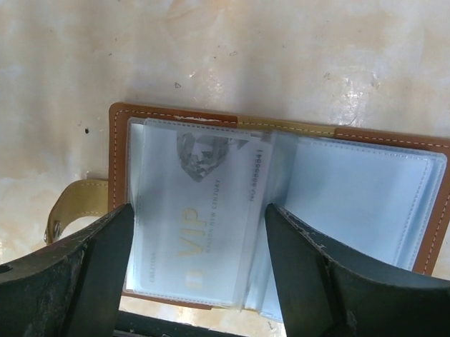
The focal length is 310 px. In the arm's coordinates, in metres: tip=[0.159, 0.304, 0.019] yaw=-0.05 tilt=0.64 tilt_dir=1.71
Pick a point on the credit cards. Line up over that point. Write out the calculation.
Credit cards: pixel (197, 200)
Spot straight below the gripper: (199, 210)
Offset right in the image ≈ 0.000 m
Offset up in the image ≈ 0.006 m
Image right, in the arm's axes = (cos(yaw), sin(yaw)) = (cos(-0.05), sin(-0.05)) = (0.999, -0.050)
Image up, in the arm's axes = (-sin(yaw), cos(yaw)) = (0.050, 0.999)
Move = offset right · image right + offset up · image up = 0.000 · (0.999, -0.050) + 0.006 · (0.050, 0.999) = (0.000, 0.006) m
Goal = tip + move = (0.159, 0.304) + (0.000, 0.006) = (0.159, 0.310) m
Distance to move = √(0.000² + 0.006²) = 0.006 m
Lined up before moving (within 0.02 m)? 0.006 < 0.02, so yes
